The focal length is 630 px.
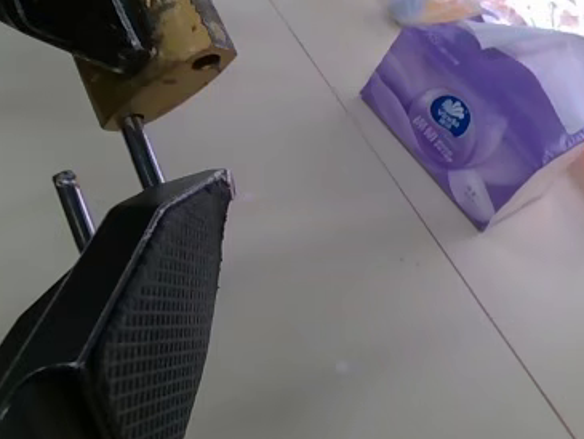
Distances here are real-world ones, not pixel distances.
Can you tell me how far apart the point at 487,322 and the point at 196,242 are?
0.256 metres

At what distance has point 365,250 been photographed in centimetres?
30.9

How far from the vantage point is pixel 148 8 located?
102 millimetres

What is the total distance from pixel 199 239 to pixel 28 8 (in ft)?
0.148

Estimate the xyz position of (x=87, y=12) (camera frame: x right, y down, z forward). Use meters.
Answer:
(-0.031, -0.032, 0.096)

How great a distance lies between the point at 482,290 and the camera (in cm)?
32.7

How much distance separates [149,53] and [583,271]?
1.123 feet

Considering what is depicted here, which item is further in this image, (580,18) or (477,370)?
(580,18)

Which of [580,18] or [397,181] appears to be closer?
[397,181]

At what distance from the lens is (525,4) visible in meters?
0.440

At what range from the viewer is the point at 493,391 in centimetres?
28.3

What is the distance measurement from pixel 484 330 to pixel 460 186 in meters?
0.082

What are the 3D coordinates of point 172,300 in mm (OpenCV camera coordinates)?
(-14, 9, 77)

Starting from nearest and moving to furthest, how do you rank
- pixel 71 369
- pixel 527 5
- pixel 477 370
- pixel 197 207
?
pixel 71 369 → pixel 197 207 → pixel 477 370 → pixel 527 5

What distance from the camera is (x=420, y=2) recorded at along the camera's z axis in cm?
44.8

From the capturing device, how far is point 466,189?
343 mm

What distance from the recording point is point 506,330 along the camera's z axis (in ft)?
1.025

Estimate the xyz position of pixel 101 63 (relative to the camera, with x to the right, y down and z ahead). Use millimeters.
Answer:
(-30, -25, 101)

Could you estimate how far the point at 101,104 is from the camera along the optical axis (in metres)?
0.107

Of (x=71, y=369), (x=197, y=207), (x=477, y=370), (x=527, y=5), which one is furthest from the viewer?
(x=527, y=5)

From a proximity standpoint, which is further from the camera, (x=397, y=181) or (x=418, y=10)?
(x=418, y=10)

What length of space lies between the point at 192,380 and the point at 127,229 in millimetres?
21

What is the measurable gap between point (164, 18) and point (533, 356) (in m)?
0.268
